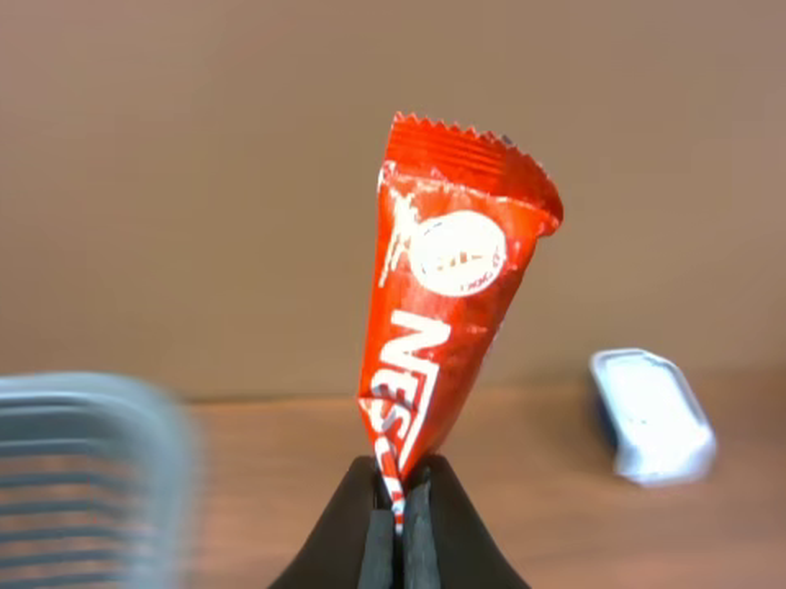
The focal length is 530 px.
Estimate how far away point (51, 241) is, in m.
0.478
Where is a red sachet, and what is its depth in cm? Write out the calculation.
Location: (469, 193)
Edge pixels: (398, 530), (484, 134)
Size in the image = √((484 - 398)² + (530 - 134)²) = 405 px
True size ≈ 6.3 cm
Distance from the camera = focal length · true size / size in the image = 530 · 6.3 / 405 = 8.2 cm
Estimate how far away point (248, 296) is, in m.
0.547
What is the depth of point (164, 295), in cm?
53.1
